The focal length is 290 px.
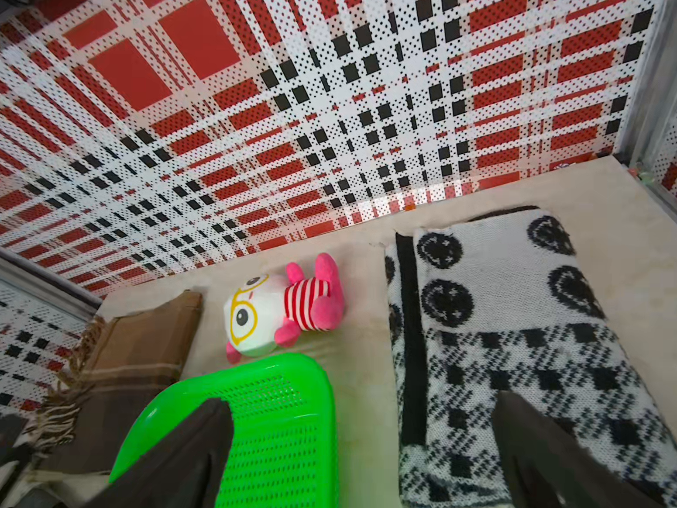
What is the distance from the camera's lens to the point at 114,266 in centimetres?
70.9

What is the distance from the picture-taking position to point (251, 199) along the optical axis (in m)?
0.578

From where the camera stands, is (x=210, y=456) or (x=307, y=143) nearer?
(x=210, y=456)

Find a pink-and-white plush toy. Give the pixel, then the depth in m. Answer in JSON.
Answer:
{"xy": [278, 312], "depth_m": 0.444}

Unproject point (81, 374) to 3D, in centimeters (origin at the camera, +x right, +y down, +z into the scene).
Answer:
(-49.0, 21.4, 59.1)

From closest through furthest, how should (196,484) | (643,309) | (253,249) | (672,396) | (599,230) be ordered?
1. (196,484)
2. (672,396)
3. (643,309)
4. (599,230)
5. (253,249)

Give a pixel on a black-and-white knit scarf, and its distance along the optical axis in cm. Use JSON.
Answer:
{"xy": [503, 312], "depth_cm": 34.4}

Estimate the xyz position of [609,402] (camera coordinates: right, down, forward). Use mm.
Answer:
(251, 128, 256)

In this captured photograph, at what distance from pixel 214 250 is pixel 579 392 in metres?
0.660

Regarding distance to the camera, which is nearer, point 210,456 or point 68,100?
point 210,456

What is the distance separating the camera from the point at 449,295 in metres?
0.384

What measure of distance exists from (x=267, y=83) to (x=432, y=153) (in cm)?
28.4

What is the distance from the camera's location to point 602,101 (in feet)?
1.387

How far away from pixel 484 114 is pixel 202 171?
1.587 ft

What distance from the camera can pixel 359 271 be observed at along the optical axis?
1.727 ft

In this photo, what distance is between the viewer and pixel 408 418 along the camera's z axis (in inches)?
12.80

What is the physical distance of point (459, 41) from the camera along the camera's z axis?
387 millimetres

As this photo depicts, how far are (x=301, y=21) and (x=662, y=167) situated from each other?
582mm

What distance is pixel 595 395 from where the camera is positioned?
0.264 m
